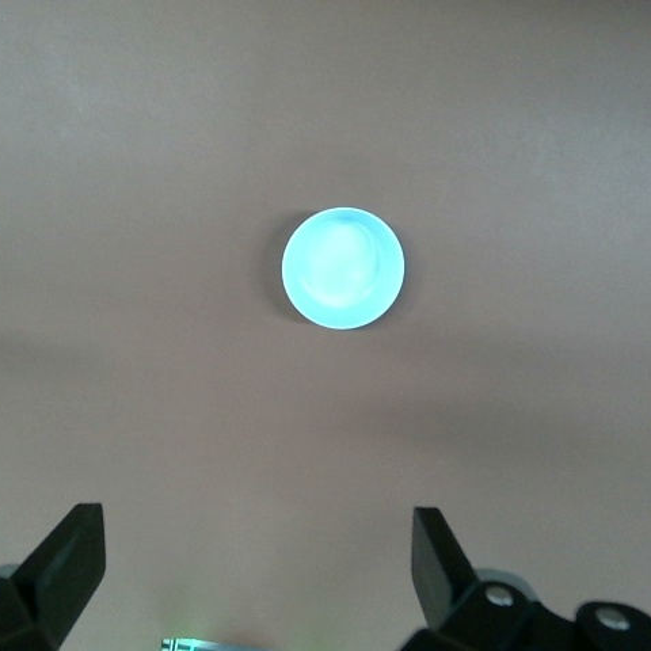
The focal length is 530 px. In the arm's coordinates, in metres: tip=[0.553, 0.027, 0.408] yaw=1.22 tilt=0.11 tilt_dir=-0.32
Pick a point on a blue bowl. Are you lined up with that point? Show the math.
Blue bowl: pixel (342, 267)
Where the gripper would land: (282, 299)
Error right in the picture: about 0.064 m
Error up in the picture: about 0.033 m
Picture right, in the arm's axes = (cos(yaw), sin(yaw)) = (cos(1.22), sin(1.22)) = (0.344, 0.939)
Picture up, in the arm's axes = (-sin(yaw), cos(yaw)) = (-0.939, 0.344)
Move = error right * picture right + error up * picture up = 0.064 * (0.344, 0.939) + 0.033 * (-0.939, 0.344) = (-0.009, 0.071) m
Target = tip + move = (0.553, 0.027) + (-0.009, 0.071) = (0.544, 0.098) m
Distance to move = sqrt((-0.009)^2 + 0.071^2) = 0.072 m
Lined up (within 0.02 m)? 0.072 >= 0.02, so no
